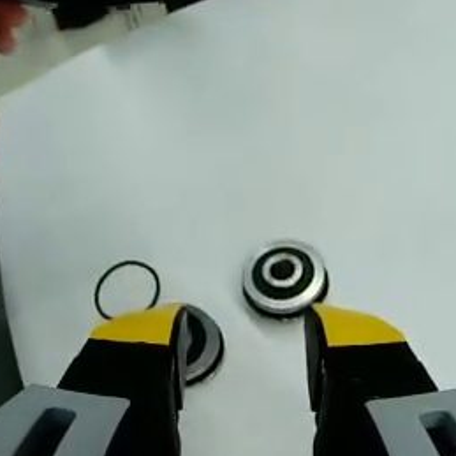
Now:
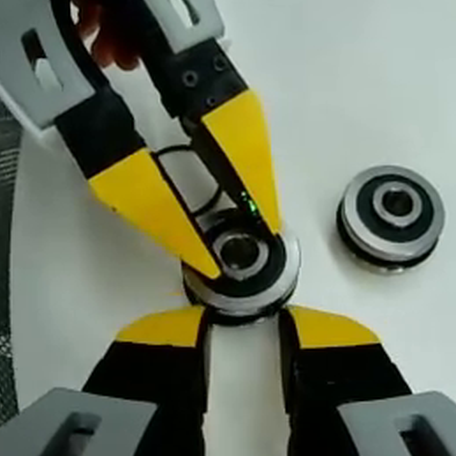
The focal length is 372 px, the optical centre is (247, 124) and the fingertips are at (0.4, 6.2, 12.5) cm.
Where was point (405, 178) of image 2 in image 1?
[287, 248]
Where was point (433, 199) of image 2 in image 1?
[313, 258]
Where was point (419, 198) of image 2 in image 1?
[300, 261]
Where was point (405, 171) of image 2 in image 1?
[288, 242]
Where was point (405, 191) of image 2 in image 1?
[287, 259]
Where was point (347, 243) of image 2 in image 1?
[255, 308]
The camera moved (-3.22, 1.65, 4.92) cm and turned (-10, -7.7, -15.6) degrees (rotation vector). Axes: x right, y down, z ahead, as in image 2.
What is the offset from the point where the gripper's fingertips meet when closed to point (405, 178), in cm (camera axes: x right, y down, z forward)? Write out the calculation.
Same point in image 1: (287, 248)
Lens distortion: too large to triangulate
Depth by eye ≈ 14.1 cm
Right of the camera ≈ 6.5 cm
Down from the camera ≈ 2.2 cm
Offset = (right, down, depth) − fingertips = (6.5, 2.2, 14.1) − (0.4, 6.2, 12.5) = (6.1, -4.0, 1.6) cm
Between the fingers? no
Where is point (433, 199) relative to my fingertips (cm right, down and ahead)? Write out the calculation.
Same point in image 1: (313, 258)
Lens distortion: too large to triangulate
Depth by eye ≈ 13.2 cm
Right of the camera ≈ 7.4 cm
Down from the camera ≈ 3.0 cm
Offset = (right, down, depth) − fingertips = (7.4, 3.0, 13.2) − (0.4, 6.2, 12.5) = (7.0, -3.2, 0.7) cm
Between the fingers? no
